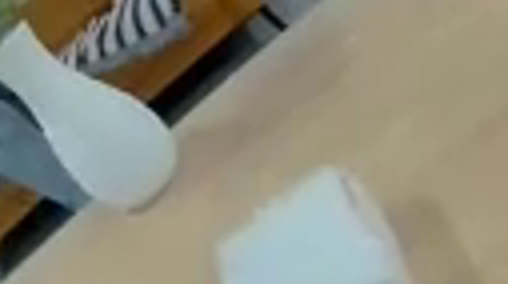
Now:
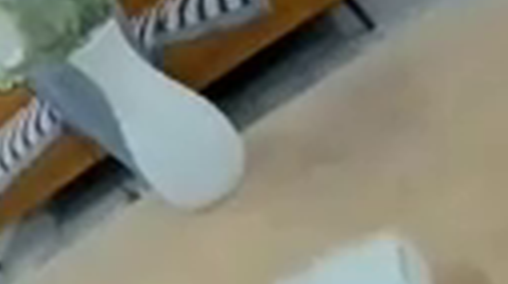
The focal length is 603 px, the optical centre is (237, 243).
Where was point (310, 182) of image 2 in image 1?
[244, 158]
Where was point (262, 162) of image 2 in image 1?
[194, 149]
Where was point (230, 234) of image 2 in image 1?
[171, 224]
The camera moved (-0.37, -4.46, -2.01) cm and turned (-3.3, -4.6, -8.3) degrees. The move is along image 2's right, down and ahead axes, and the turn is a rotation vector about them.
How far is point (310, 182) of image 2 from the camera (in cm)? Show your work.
Match in image 1: (244, 158)
Lens distortion: small
With the camera's turn undone = (244, 158) rotated by (3.3, 4.6, 8.3) degrees = (308, 127)
Parallax in y = 127 - 182 = -55 px
Pixels from centre = 127 - 243 = -116 px
Depth = (focal length * move down - pixels from centre * move ahead) / parallax = (603 * (-4.46) - (-116) * (-2.01)) / (-55) = (-2689.38 - 233.16) / (-55) = -2922.54 / (-55) = 53.1 cm
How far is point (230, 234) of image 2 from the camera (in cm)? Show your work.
Match in image 1: (171, 224)
Lens distortion: small
With the camera's turn undone = (171, 224) rotated by (3.3, 4.6, 8.3) degrees = (225, 184)
Parallax in y = 184 - 234 = -50 px
Pixels from centre = 184 - 243 = -59 px
Depth = (focal length * move down - pixels from centre * move ahead) / parallax = (603 * (-4.46) - (-59) * (-2.01)) / (-50) = (-2689.38 - 118.59) / (-50) = -2807.97 / (-50) = 56.2 cm
